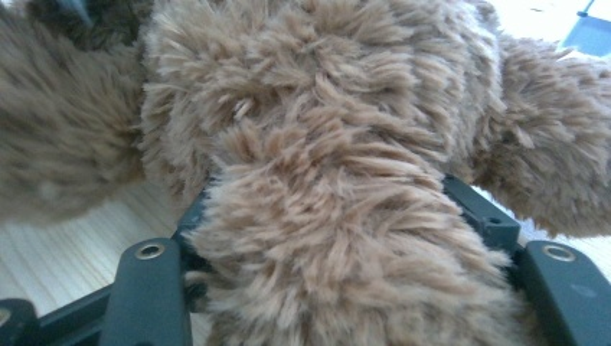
<question>what depth is the surface at column 427, row 30 at
Write numbers in words.</question>
<answer>seventy-six millimetres</answer>
<question>I'd like the distance from the camera to the surface at column 290, row 261. Write numbers in words.</question>
<answer>sixty-four millimetres</answer>
<question>Tell which is farther away: the surface at column 549, row 280 or the surface at column 98, row 244.</question>
<answer>the surface at column 98, row 244</answer>
<question>What's the z-distance of the surface at column 520, row 251 from the camera? Write numbers in words.</question>
<answer>seventy millimetres</answer>
